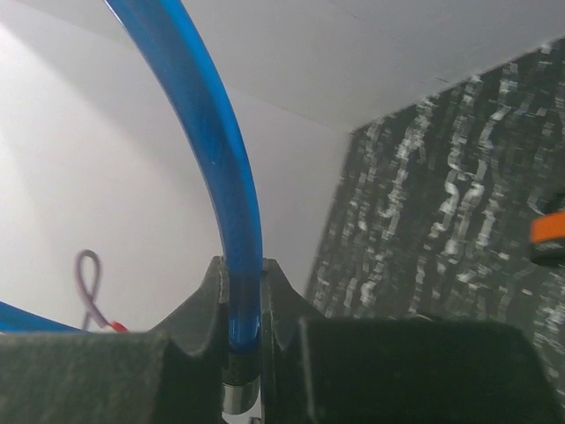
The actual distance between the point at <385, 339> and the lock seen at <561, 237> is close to 39.3 cm.
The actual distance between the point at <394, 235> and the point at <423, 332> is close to 61.9 cm.
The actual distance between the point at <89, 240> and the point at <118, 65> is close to 39.7 cm.
